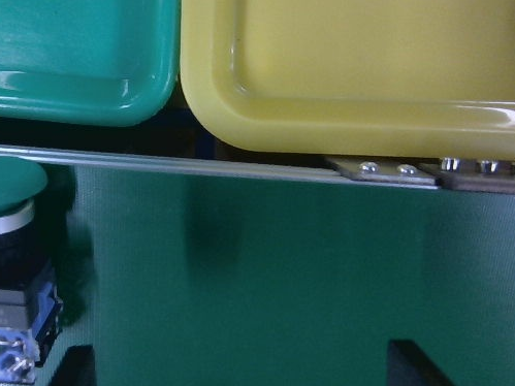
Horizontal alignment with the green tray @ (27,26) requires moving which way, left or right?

left

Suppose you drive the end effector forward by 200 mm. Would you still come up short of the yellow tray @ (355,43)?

No

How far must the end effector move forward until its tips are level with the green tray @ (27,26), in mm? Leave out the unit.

88

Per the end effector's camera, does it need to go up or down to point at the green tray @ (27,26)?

up

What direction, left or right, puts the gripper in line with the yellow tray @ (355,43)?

right

